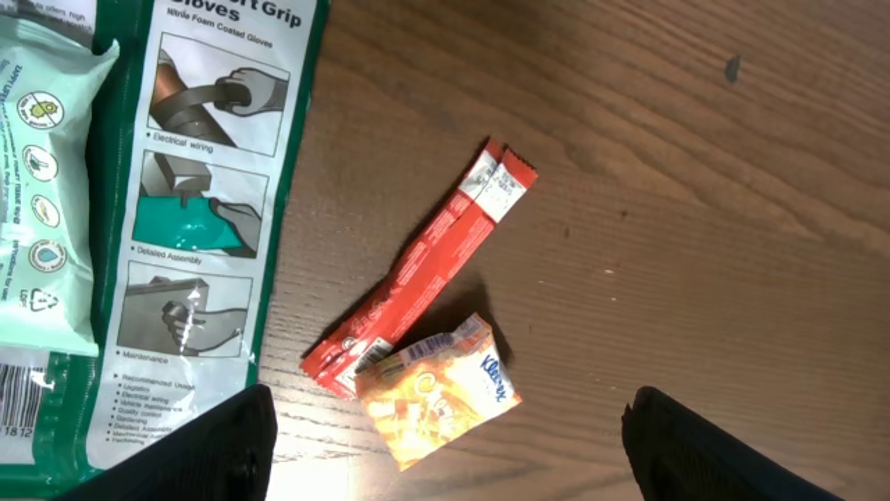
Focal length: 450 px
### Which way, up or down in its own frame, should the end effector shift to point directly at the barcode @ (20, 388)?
Down

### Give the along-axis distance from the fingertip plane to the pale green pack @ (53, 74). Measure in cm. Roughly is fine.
10 centimeters

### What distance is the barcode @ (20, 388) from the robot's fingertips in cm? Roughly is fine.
21 centimeters

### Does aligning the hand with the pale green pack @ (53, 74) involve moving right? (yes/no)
No

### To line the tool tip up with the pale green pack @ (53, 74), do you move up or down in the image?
Up

